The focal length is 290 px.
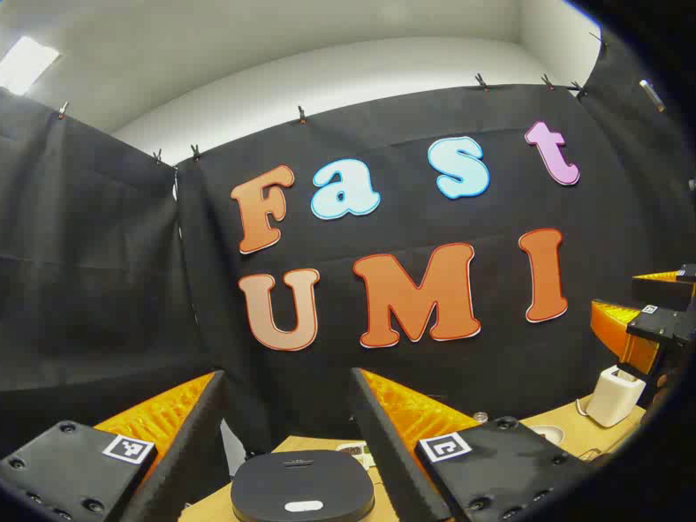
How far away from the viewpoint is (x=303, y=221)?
98.9cm

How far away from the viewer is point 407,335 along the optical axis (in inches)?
33.11

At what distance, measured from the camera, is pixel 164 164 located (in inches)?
42.82

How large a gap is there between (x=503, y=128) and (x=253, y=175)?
1040 millimetres

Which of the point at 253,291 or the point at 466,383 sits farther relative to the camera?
the point at 253,291

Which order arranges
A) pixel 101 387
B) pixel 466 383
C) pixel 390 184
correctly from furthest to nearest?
1. pixel 390 184
2. pixel 466 383
3. pixel 101 387

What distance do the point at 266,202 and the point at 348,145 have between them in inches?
16.08

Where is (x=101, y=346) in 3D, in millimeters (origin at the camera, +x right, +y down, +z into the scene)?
(-704, 312, 561)

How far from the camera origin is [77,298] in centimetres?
51.7

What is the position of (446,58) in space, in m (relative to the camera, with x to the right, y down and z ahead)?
(0.697, -1.327, 1.207)

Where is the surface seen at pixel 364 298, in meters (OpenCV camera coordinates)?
(0.055, 0.136, 0.891)

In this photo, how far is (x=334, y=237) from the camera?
945mm

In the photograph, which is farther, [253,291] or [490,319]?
[253,291]

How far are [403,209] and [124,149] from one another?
3.717ft

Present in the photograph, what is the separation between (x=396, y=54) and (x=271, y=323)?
1.835m

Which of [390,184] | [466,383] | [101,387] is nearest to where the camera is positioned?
[101,387]

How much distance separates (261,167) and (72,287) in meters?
0.894

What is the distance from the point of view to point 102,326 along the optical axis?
592 mm

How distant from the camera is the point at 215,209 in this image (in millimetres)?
1115

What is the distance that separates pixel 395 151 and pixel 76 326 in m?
1.217

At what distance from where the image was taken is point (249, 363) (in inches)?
40.39

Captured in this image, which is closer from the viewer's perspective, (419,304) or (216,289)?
(419,304)

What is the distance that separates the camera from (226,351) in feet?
3.395
